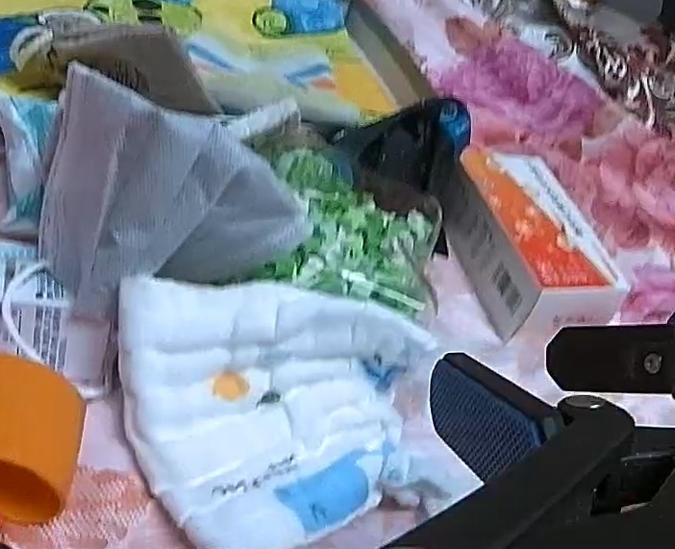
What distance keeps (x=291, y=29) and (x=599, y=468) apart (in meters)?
0.562

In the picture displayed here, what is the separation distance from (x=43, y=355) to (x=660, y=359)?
0.730 ft

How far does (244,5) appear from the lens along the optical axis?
0.592 metres

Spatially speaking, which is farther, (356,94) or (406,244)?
(356,94)

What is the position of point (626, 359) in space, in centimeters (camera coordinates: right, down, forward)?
(8.0, 2.5, 18.7)

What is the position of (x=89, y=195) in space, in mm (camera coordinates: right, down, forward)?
(-89, -28, 248)

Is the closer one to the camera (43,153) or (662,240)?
(43,153)

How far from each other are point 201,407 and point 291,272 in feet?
0.308

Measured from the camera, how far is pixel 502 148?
1.777 feet

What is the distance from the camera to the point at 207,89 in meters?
0.373

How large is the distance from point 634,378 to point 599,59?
1.553 ft

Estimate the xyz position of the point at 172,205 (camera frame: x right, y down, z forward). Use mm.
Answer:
(-59, -25, 253)

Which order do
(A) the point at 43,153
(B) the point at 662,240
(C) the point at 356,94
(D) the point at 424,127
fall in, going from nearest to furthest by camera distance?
(A) the point at 43,153, (D) the point at 424,127, (B) the point at 662,240, (C) the point at 356,94

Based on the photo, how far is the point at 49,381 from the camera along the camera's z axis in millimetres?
217

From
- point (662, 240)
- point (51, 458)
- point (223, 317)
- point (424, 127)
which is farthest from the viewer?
point (662, 240)

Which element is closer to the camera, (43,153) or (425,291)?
(43,153)

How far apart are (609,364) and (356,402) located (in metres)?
0.122

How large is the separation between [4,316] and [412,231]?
204 mm

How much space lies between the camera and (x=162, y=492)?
0.769 feet

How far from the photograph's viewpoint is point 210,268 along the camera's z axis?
0.274 meters

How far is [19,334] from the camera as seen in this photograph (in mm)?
262

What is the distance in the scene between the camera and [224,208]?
0.262 metres

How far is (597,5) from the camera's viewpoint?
0.687 meters
